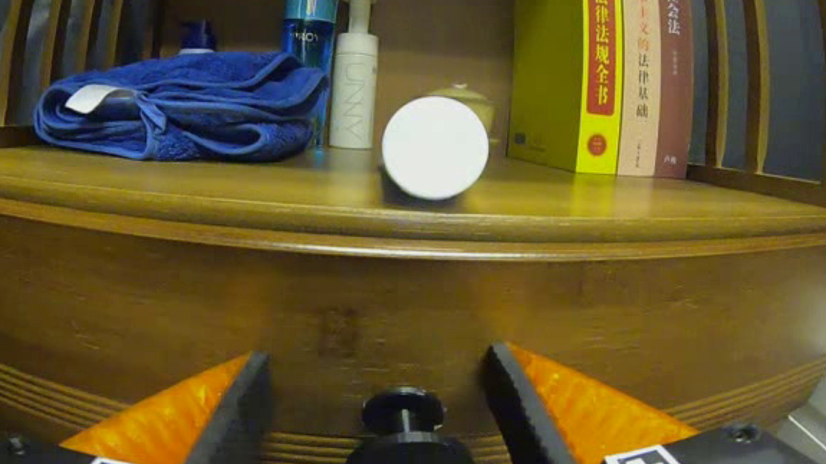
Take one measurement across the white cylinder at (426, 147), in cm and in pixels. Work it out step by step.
Actual size ≈ 4.0 cm
Endpoints: (382, 147), (487, 147)
Size in the image = 487 − 382 = 105 px
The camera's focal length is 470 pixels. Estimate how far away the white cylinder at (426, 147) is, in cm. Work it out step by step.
Depth = focal length × actual size ÷ size in the image = 470 × 4.0 ÷ 105 = 17.9 cm
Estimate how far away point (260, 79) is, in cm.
31.3
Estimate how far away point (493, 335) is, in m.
0.15
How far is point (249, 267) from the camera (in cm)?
14.6
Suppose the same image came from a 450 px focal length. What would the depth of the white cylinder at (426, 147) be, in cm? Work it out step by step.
Depth = focal length × actual size ÷ size in the image = 450 × 4.0 ÷ 105 = 17.1 cm
